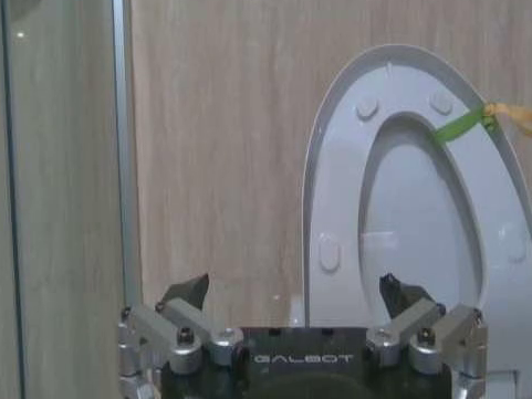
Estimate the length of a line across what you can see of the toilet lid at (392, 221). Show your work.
True span ≈ 37.5 cm
Opposite edges: (303, 221), (531, 221)
Span in the image = 531 − 303 = 228 px
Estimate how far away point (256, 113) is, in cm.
94.2
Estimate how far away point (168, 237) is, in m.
0.946
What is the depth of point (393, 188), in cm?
66.7
